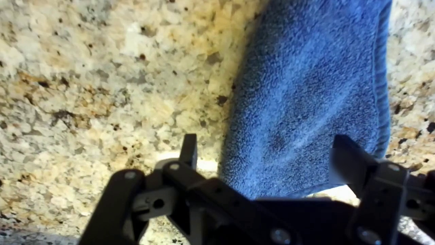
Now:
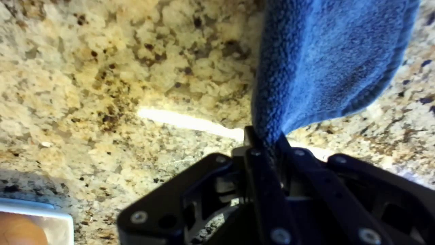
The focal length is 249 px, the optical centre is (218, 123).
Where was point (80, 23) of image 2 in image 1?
[115, 129]
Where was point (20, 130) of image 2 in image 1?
[65, 203]
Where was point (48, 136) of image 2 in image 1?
[86, 208]
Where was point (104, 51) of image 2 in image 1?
[133, 146]
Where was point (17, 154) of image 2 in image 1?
[62, 222]
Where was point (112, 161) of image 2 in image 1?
hidden
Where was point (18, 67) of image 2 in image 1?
[68, 160]
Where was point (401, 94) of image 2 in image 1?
hidden
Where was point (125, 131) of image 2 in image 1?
hidden
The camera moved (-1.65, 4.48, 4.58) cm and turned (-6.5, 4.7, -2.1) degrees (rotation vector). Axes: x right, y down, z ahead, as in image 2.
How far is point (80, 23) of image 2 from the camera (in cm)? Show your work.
In image 1: (115, 129)
Lens distortion: small
With the camera's turn undone = (115, 129) rotated by (6.5, -4.7, 2.1) degrees = (90, 96)
Shift in y = 96 - 23 = 73 px
Pixels from centre = 96 - 123 = -27 px
Depth = (focal length * move down - pixels from centre * move ahead) / shift = (249 * 4.48 - (-27) * 4.58) / 73 = (1115.52 - (-123.66)) / 73 = 1239.18 / 73 = 17.0 cm
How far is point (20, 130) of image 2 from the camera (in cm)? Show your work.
In image 1: (65, 203)
Lens distortion: small
With the camera's turn undone = (65, 203) rotated by (6.5, -4.7, 2.1) degrees = (38, 170)
Shift in y = 170 - 130 = 40 px
Pixels from centre = 170 - 123 = 47 px
Depth = (focal length * move down - pixels from centre * move ahead) / shift = (249 * 4.48 - 47 * 4.58) / 40 = (1115.52 - 215.26) / 40 = 900.26 / 40 = 22.5 cm
